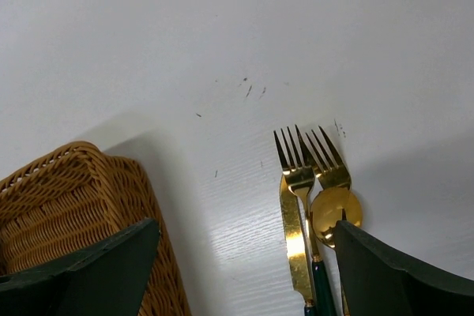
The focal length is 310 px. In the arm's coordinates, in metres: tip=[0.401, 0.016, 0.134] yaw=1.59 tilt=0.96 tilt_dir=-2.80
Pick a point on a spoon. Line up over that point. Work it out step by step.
Spoon: pixel (336, 212)
Going straight down, the gripper lands at: (309, 213)
Offset right in the image ≈ 0.023 m
Offset up in the image ≈ 0.002 m
Image right, in the arm's axes = (cos(yaw), sin(yaw)) = (cos(1.59), sin(1.59)) = (-0.019, 1.000)
Image up, in the arm's axes = (-sin(yaw), cos(yaw)) = (-1.000, -0.019)
Move = offset right × image right + offset up × image up = 0.023 × (-0.019, 1.000) + 0.002 × (-1.000, -0.019) = (-0.002, 0.023) m
Goal = tip + move = (0.401, 0.016) + (-0.002, 0.023) = (0.399, 0.039) m
Length of the move = √((-0.002)² + 0.023²) = 0.023 m
Lined up before moving (within 0.02 m)? 0.023 ≥ 0.02, so no
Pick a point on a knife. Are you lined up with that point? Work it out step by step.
Knife: pixel (295, 245)
Going straight down, the gripper lands at: (309, 213)
Offset right in the image ≈ -0.012 m
Offset up in the image ≈ -0.027 m
Image right, in the arm's axes = (cos(yaw), sin(yaw)) = (cos(1.59), sin(1.59)) = (-0.019, 1.000)
Image up, in the arm's axes = (-sin(yaw), cos(yaw)) = (-1.000, -0.019)
Move = offset right × image right + offset up × image up = -0.012 × (-0.019, 1.000) + (-0.027) × (-1.000, -0.019) = (0.027, -0.011) m
Goal = tip + move = (0.401, 0.016) + (0.027, -0.011) = (0.428, 0.005) m
Length of the move = √(0.027² + (-0.011)²) = 0.029 m
Lined up (within 0.02 m)? 0.029 ≥ 0.02, so no
